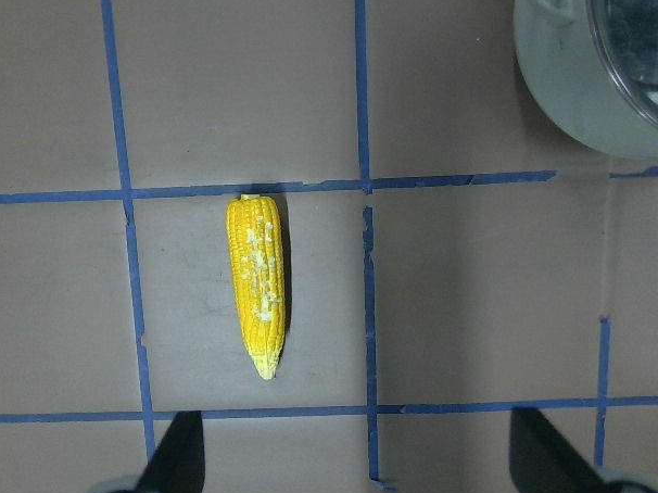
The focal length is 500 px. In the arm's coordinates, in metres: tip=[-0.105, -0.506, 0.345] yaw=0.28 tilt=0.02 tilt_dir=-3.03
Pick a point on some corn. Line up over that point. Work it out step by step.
Corn: at (253, 230)
Going straight down, the gripper lands at: (335, 260)
Gap right in the picture ≈ -0.074 m
Gap up in the picture ≈ 0.036 m
Picture right, in the arm's axes = (cos(yaw), sin(yaw)) = (cos(0.28), sin(0.28)) = (0.961, 0.276)
Picture up, in the arm's axes = (-sin(yaw), cos(yaw)) = (-0.276, 0.961)
Move = gap right * picture right + gap up * picture up = -0.074 * (0.961, 0.276) + 0.036 * (-0.276, 0.961) = (-0.081, 0.014) m
New position = tip + move = (-0.105, -0.506) + (-0.081, 0.014) = (-0.186, -0.492) m
Distance to move = sqrt((-0.081)^2 + 0.014^2) = 0.082 m
Lined up before moving (within 0.02 m)? 0.082 >= 0.02, so no
